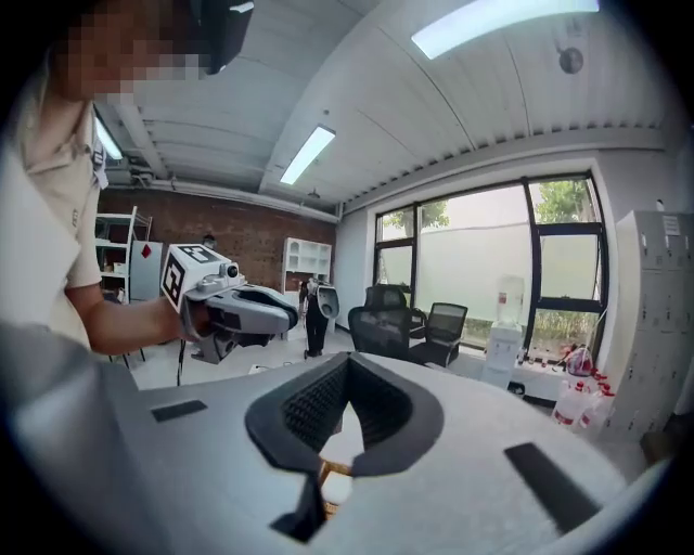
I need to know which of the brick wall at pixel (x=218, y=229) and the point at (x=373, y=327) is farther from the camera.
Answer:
the brick wall at pixel (x=218, y=229)
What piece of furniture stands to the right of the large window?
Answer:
A bank of light-coloured lockers stands to the right of the window.
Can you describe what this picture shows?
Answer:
A fisheye view over your gripper's dark jaws shows a person in a beige shirt holding another gripper device with black-and-white markers, in a room with office chairs, a water dispenser, lockers and a large window.
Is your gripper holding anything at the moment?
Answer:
Nothing that can be clearly seen
